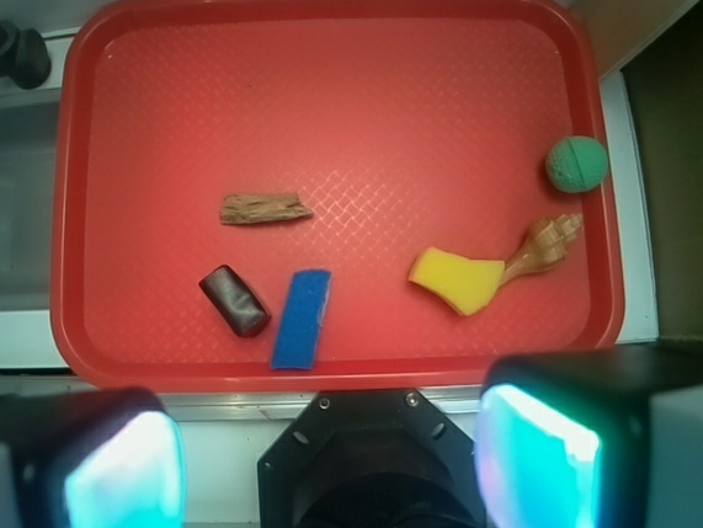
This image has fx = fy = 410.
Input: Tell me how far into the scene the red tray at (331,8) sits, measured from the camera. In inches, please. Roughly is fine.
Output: 12
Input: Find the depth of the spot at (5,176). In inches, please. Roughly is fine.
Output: 11
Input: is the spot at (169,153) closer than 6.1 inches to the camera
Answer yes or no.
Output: no
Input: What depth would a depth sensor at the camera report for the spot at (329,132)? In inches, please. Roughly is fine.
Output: 12
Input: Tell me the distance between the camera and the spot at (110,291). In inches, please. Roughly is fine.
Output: 11
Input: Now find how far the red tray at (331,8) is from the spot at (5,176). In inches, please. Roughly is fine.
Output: 11
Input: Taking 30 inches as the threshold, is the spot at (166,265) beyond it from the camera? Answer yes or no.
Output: no
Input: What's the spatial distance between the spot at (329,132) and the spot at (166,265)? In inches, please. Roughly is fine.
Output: 6
